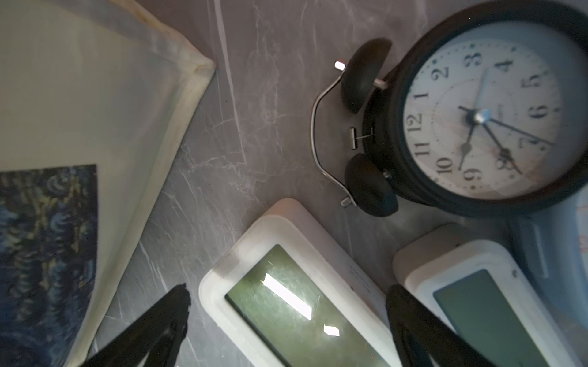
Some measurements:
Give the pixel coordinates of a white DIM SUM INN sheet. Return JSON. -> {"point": null}
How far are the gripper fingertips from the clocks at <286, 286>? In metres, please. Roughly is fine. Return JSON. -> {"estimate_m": 0.01}
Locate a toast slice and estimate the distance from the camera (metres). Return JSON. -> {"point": null, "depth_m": null}
